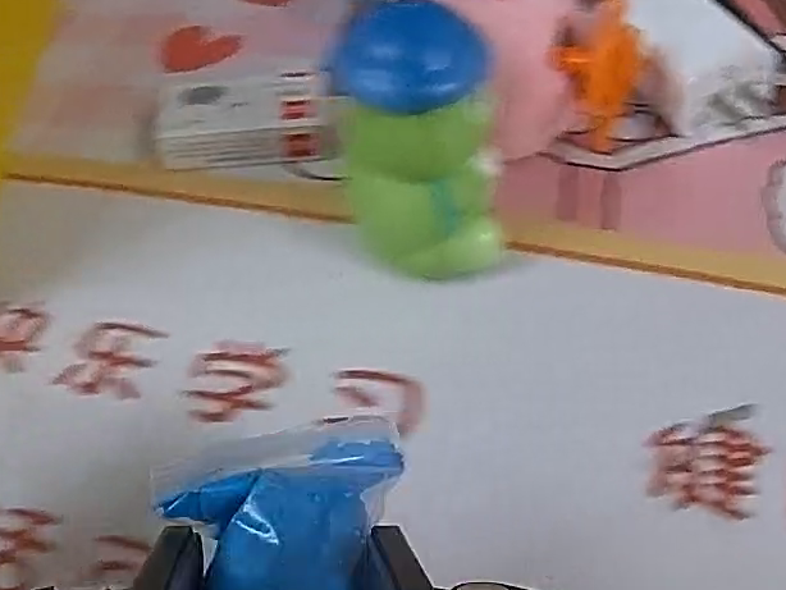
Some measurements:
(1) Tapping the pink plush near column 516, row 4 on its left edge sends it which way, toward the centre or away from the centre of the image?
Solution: Away from the centre.
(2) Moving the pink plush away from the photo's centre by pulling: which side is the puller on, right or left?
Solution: Right.
